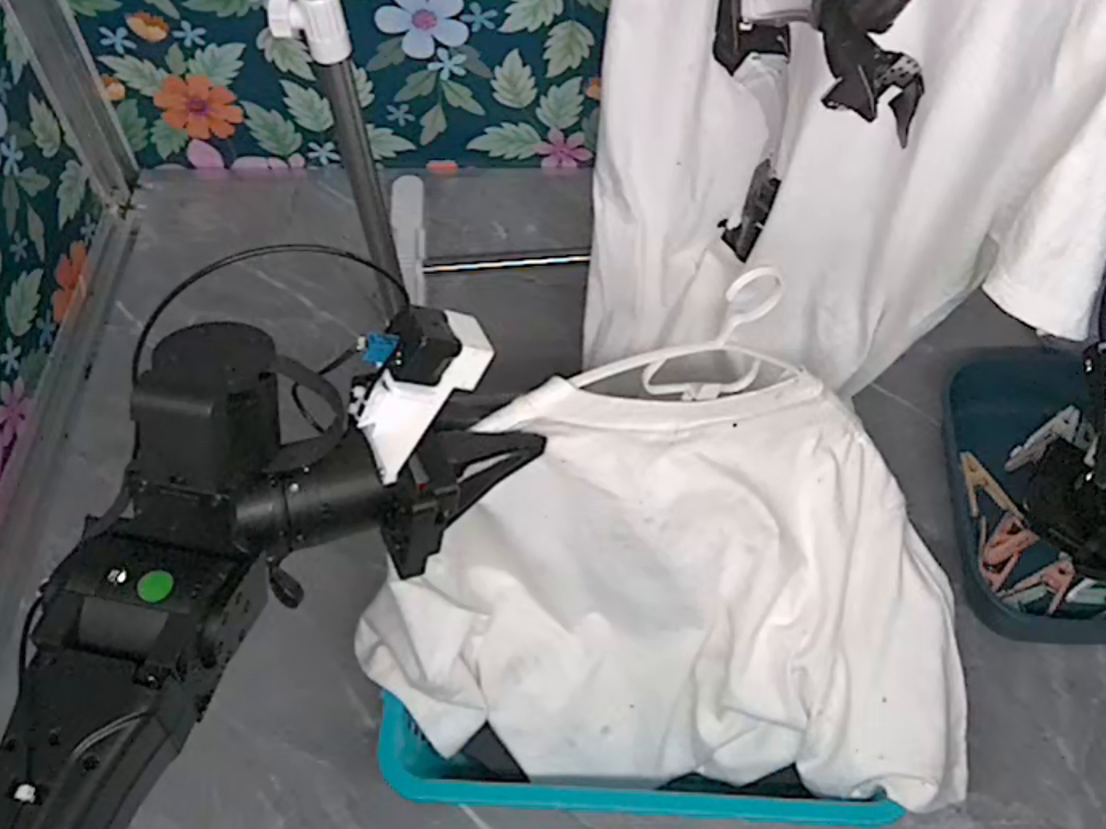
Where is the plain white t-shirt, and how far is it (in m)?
(701, 564), 0.755 m
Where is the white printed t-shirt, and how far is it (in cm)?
(874, 47), 76.8 cm
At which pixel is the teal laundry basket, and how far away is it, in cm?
(479, 780), 80.7 cm
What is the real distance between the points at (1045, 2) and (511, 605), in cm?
50.9
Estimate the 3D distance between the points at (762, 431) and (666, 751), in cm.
24.1
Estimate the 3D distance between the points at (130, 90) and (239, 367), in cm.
73.6
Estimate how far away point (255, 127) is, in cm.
121.4
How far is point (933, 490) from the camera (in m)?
0.996
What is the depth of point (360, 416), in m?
0.601
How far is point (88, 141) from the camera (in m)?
1.193
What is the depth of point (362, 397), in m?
0.594
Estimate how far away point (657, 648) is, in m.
0.790
